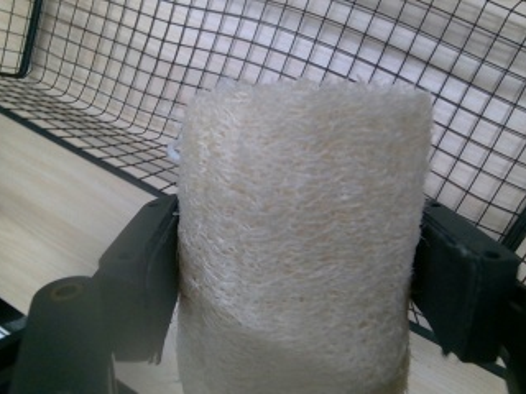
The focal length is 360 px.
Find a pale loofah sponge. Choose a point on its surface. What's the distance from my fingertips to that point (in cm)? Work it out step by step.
Where the fingertips would meet: at (285, 217), depth ≈ 11.2 cm
Pale loofah sponge: at (304, 151), depth ≈ 6.4 cm
Ahead = object depth − fingertip depth = 6.4 − 11.2 = -4.8 cm
Right of the fingertips ≈ 0.0 cm
Down from the fingertips ≈ -1.5 cm
Straight-line distance = √(ahead² + right² + down²) = √((-4.8)² + 0.0² + (-1.5)²) = 5.0 cm
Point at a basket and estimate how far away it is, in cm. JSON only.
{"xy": [92, 69], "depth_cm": 26.8}
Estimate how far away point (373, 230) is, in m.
0.069
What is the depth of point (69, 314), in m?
0.059
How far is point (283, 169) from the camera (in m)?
0.065
